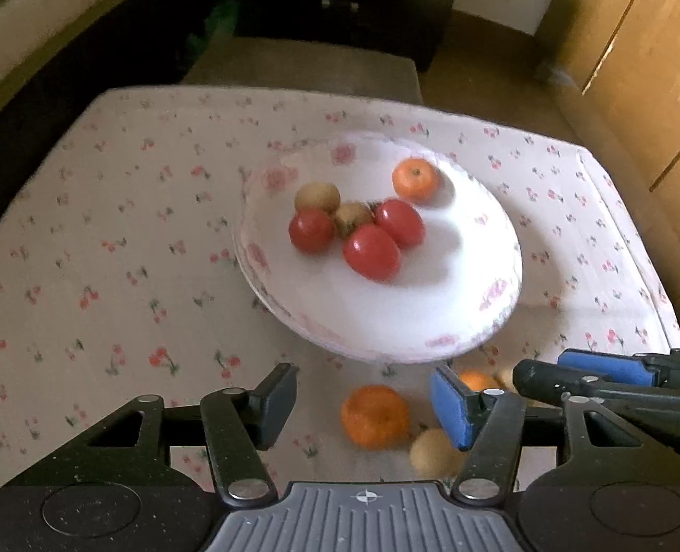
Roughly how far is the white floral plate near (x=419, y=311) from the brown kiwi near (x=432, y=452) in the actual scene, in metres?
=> About 0.090m.
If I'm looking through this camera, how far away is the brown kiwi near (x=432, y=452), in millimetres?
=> About 178mm.
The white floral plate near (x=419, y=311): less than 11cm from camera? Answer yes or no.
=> No.
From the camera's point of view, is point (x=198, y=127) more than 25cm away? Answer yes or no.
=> Yes.
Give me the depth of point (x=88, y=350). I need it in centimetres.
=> About 19.4cm.
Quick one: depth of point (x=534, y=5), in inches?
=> About 40.7in.
